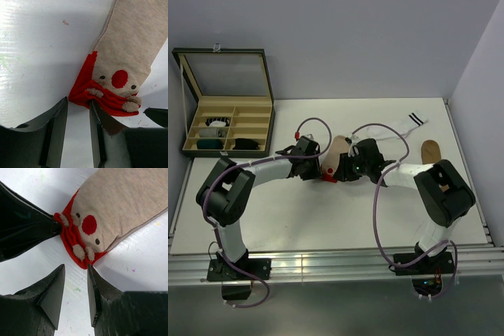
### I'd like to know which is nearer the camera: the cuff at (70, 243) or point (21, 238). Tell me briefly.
Point (21, 238), by the look of it.

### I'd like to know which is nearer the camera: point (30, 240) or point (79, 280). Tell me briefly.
Point (30, 240), by the look of it.

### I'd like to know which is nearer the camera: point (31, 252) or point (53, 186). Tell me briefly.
Point (53, 186), by the look of it.

